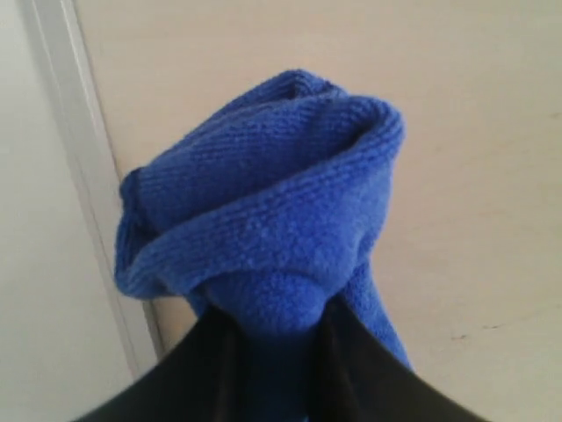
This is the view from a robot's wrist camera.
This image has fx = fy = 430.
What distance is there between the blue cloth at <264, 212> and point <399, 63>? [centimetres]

Just about 10.4 centimetres.

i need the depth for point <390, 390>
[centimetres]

6.8 centimetres.

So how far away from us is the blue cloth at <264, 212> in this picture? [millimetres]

Around 81 millimetres.

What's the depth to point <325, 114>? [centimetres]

It's roughly 9.3 centimetres from the lens.

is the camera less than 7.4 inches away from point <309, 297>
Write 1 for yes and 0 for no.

1

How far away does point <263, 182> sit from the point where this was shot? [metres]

It's 0.090 metres away.

